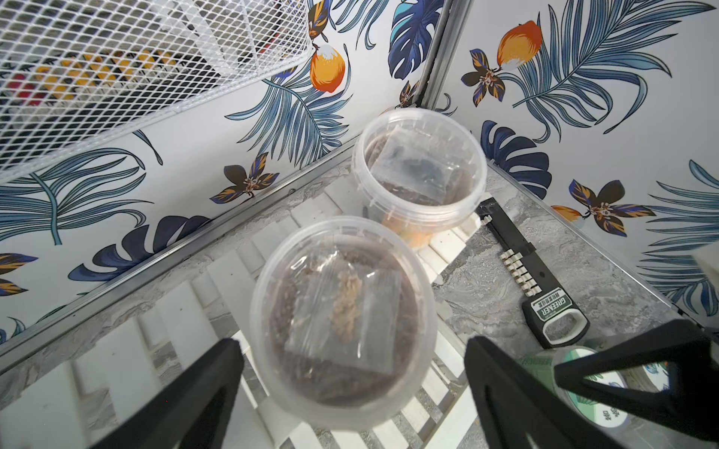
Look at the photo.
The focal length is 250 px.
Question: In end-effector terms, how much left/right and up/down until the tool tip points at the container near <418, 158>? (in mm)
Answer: right 34 millimetres; up 51 millimetres

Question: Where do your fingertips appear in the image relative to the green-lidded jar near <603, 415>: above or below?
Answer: above

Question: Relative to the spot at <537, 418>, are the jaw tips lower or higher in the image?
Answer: higher

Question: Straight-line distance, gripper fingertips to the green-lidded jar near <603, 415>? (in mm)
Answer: 397 millimetres

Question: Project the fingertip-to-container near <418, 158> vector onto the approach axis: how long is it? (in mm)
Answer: 69 millimetres

